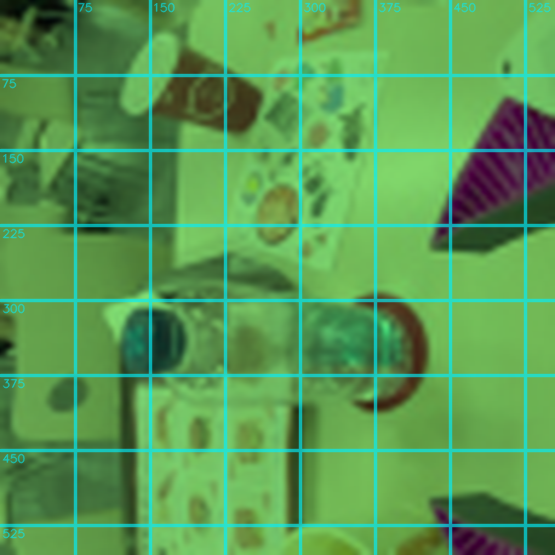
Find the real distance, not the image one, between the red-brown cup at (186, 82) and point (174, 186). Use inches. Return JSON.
{"answer_in": 66.9}
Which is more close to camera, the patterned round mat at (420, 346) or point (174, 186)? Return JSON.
{"answer": "patterned round mat at (420, 346)"}
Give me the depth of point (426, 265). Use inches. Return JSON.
{"answer_in": 14.1}
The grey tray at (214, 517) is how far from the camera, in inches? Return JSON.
{"answer_in": 18.3}
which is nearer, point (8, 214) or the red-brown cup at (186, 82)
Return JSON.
{"answer": "red-brown cup at (186, 82)"}
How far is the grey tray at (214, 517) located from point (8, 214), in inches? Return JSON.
{"answer_in": 57.8}
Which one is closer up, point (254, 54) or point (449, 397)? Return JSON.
{"answer": "point (449, 397)"}
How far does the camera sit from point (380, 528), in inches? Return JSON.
{"answer_in": 10.5}
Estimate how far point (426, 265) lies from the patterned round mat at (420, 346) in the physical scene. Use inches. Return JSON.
{"answer_in": 2.3}
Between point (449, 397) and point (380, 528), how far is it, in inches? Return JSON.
{"answer_in": 4.2}
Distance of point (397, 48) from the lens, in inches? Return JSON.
{"answer_in": 15.8}
